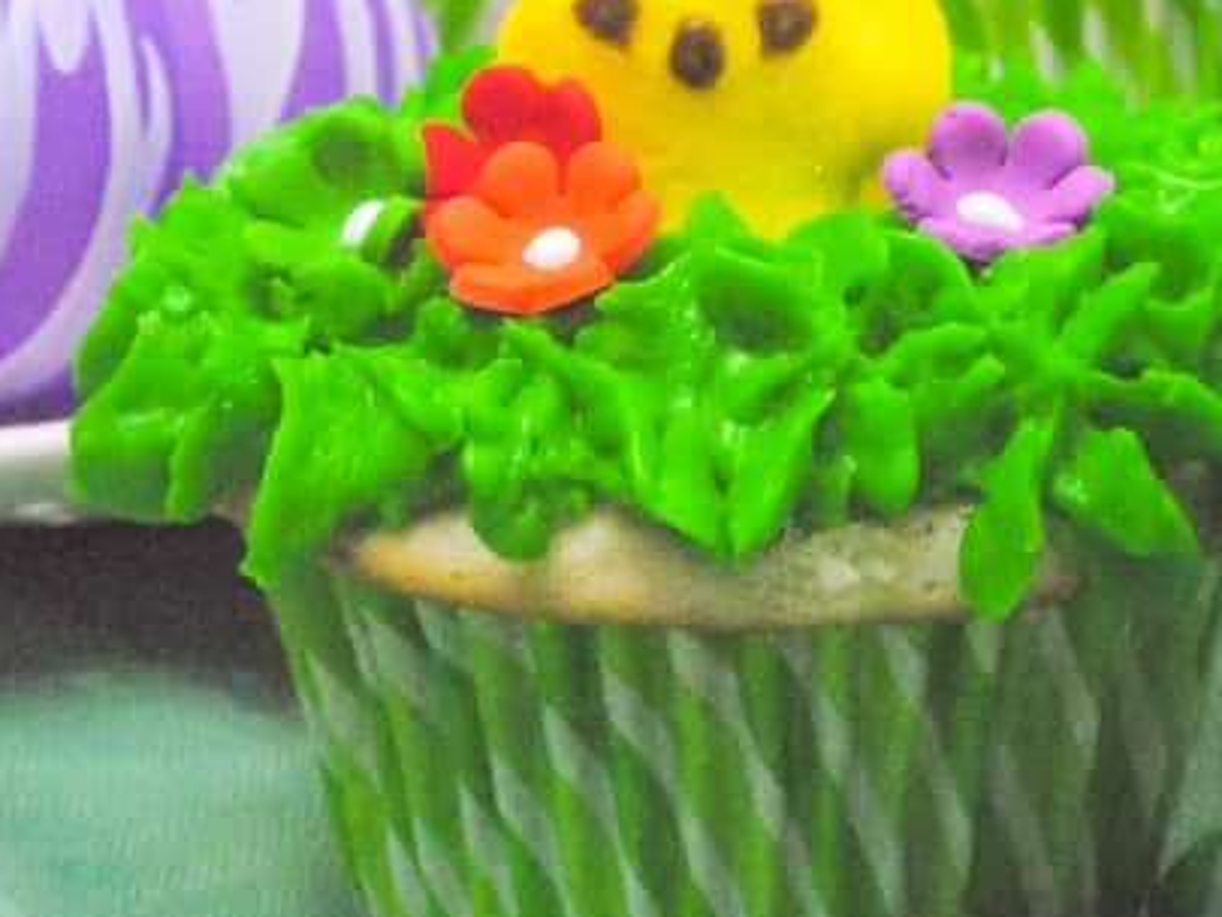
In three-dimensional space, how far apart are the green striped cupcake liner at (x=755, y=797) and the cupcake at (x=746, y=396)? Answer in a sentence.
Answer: The Euclidean distance from the green striped cupcake liner at (x=755, y=797) to the cupcake at (x=746, y=396) measures 1.1 inches.
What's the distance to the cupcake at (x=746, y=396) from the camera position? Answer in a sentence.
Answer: In this image, the depth of the cupcake at (x=746, y=396) is roughly 17.7 inches.
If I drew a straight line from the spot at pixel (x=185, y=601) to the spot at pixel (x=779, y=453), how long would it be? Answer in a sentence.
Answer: Measured in 3D, the distance from the spot at pixel (x=185, y=601) to the spot at pixel (x=779, y=453) is 3.6 inches.
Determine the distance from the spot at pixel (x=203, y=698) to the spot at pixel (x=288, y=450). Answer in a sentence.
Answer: As the crow flies, the spot at pixel (x=203, y=698) to the spot at pixel (x=288, y=450) is 2.4 inches.
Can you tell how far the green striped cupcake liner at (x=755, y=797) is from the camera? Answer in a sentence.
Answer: Looking through the camera, the green striped cupcake liner at (x=755, y=797) is about 18.1 inches away.
